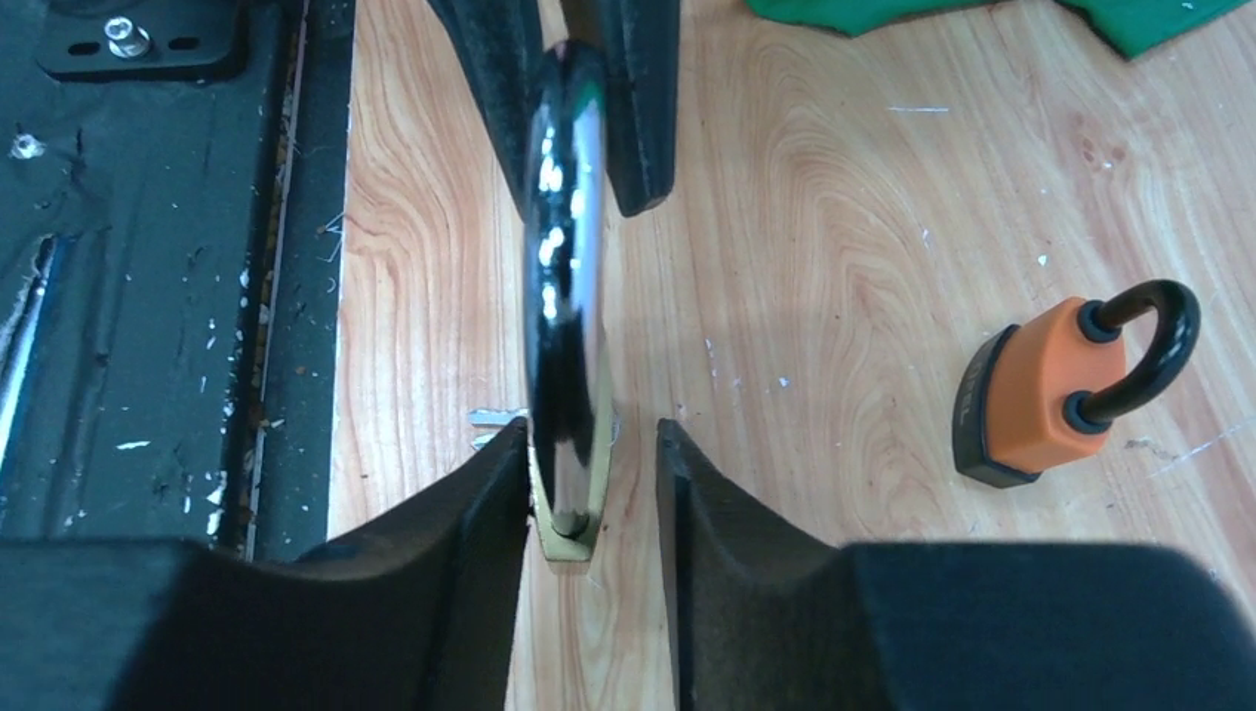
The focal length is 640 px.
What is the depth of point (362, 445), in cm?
19.0
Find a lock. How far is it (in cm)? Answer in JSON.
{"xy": [1049, 388], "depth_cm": 15.6}
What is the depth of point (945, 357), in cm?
20.2
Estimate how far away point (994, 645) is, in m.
0.030
